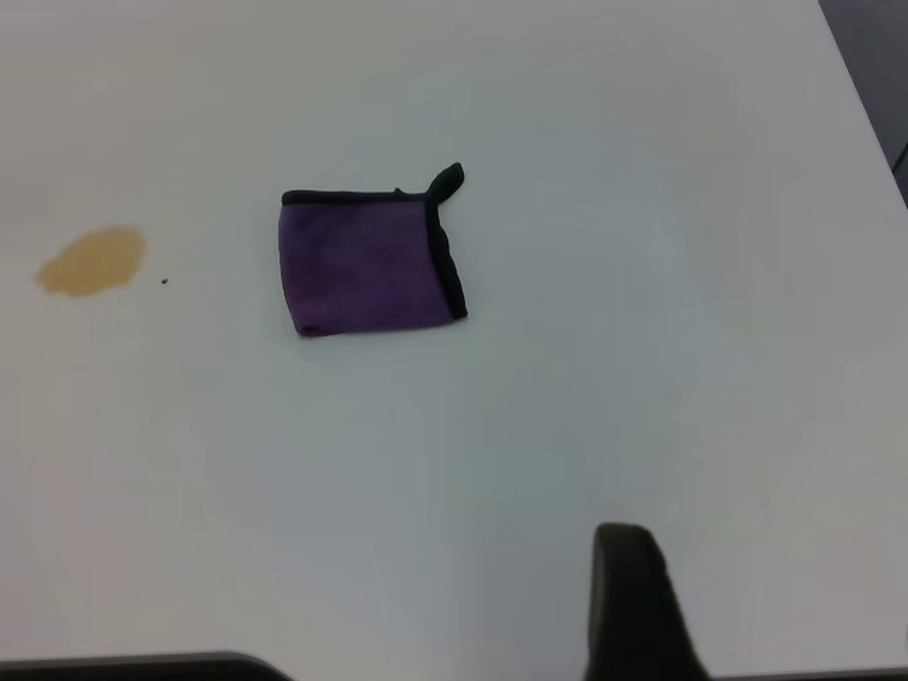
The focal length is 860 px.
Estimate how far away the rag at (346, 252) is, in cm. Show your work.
Physical span ~ 11.4 cm
Opposite edges: (280, 258), (449, 245)
Span in pixels = sqrt((449 - 280)**2 + (258 - 245)**2) = 169 px
Depth = focal length * physical span / span in pixels = 860 * 11.4 / 169 = 58.0 cm
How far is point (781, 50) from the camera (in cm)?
70.2
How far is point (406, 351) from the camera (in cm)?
55.4
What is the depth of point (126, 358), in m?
0.552
